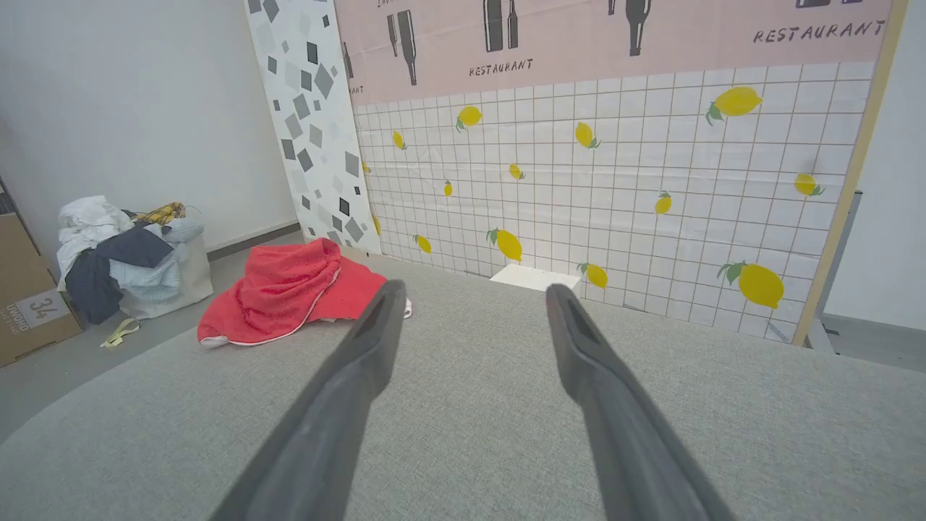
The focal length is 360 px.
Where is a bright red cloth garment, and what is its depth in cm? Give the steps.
Location: (304, 284)
Edges: (208, 308), (365, 267)
Apparent span = √((365 − 208)² + (308 − 267)²) = 162 px
True span ≈ 18.4 cm
Depth = focal length × true span ÷ apparent span = 360 × 18.4 ÷ 162 = 40.9 cm
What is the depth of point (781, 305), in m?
0.696
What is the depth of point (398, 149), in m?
1.146
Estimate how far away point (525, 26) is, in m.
0.788
